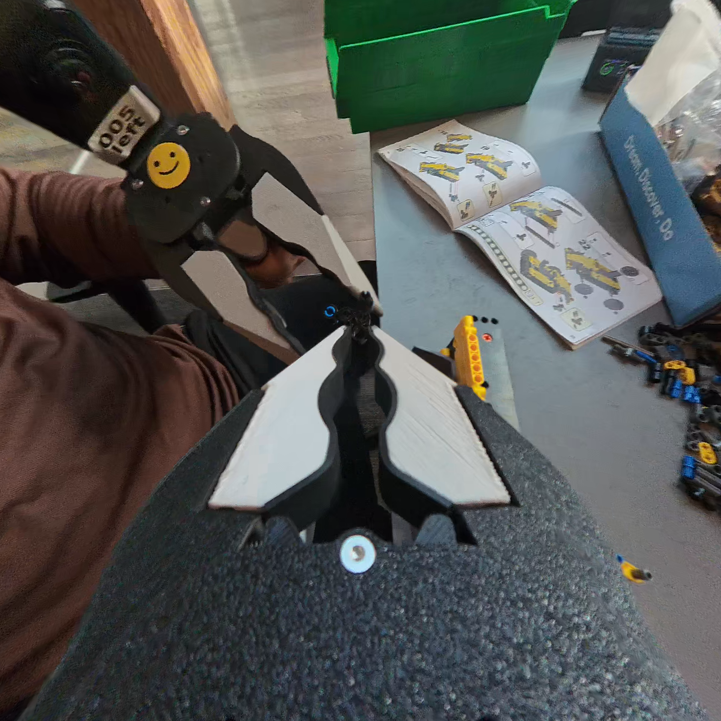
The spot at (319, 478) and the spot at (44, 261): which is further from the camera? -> The spot at (44, 261)
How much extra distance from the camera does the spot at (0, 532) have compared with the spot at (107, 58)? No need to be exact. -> 3 inches
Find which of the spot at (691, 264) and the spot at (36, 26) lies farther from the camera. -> The spot at (691, 264)
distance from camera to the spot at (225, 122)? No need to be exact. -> 30 inches
